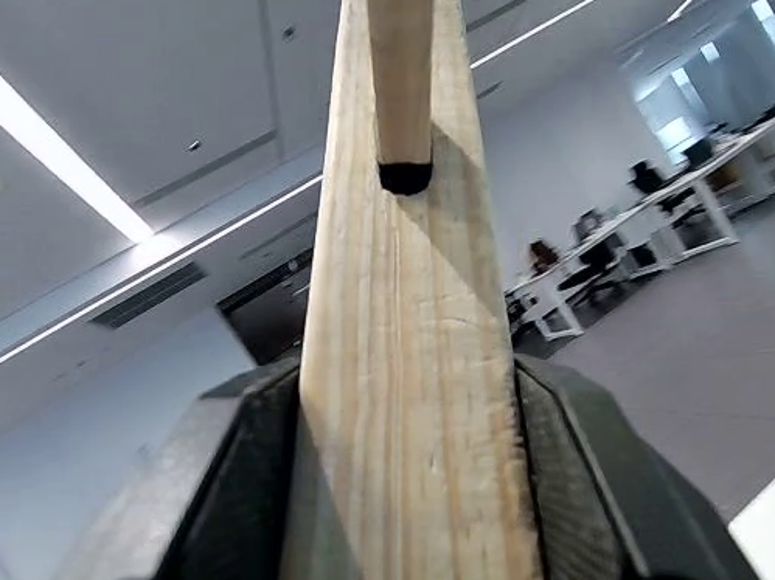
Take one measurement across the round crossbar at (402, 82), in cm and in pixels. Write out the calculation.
Real size ≈ 1.1 cm
Endpoints: (373, 82), (430, 82)
Apparent size = 430 − 373 = 57 px
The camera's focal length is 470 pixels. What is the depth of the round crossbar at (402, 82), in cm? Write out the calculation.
Depth = focal length × real size ÷ apparent size = 470 × 1.1 ÷ 57 = 9.1 cm
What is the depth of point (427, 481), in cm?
7.9
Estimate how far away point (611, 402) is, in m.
0.070
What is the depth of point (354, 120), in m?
0.119
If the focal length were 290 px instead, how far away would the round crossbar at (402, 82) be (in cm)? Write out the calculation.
Depth = focal length × real size ÷ apparent size = 290 × 1.1 ÷ 57 = 5.6 cm
